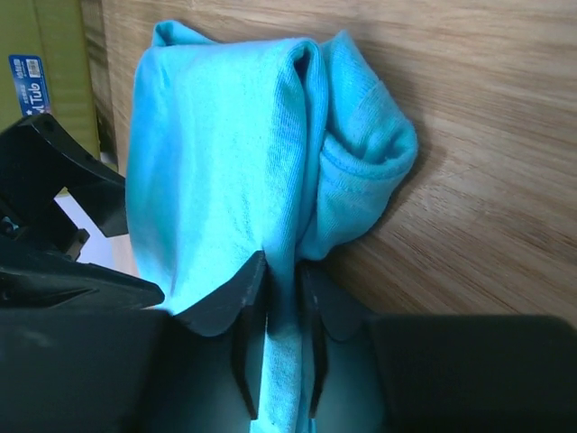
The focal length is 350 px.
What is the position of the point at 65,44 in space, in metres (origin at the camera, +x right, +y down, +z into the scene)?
(-0.249, -0.190, 0.388)

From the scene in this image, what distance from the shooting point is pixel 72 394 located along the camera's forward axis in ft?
0.098

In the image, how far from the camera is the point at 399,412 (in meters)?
0.029

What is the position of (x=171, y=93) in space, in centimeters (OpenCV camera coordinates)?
(-6.2, -6.5, 18.6)

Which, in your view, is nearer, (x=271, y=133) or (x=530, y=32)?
(x=530, y=32)

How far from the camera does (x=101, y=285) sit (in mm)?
198

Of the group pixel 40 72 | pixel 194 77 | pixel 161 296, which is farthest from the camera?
pixel 40 72

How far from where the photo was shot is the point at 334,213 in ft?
0.359

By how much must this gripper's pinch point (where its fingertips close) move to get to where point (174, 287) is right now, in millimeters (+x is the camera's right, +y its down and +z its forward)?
(-66, 24, 60)

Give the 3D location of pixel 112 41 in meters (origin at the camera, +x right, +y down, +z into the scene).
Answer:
(-0.194, -0.191, 0.381)

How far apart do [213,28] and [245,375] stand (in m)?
0.177

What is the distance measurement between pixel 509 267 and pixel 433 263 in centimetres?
2.1

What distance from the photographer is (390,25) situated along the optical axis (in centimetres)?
9.8

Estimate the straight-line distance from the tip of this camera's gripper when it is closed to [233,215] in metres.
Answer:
0.028

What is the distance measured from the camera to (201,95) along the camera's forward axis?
0.502 feet

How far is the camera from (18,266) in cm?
17.9

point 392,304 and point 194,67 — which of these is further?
point 194,67

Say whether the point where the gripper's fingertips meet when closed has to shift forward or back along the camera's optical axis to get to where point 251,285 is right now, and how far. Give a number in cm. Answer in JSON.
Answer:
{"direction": "back", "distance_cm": 4.8}

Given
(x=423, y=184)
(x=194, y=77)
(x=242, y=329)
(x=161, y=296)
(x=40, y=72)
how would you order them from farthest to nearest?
(x=40, y=72)
(x=161, y=296)
(x=194, y=77)
(x=423, y=184)
(x=242, y=329)

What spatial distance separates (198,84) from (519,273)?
0.137 m

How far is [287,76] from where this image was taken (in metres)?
0.101

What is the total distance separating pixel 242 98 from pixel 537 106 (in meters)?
0.088

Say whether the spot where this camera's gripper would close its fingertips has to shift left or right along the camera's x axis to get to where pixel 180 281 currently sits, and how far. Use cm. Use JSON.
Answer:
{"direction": "left", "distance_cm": 6.0}

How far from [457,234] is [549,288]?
23 millimetres

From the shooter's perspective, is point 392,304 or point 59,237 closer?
point 392,304

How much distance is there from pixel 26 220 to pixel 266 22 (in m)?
0.194

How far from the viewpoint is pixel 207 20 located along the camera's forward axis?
0.188m
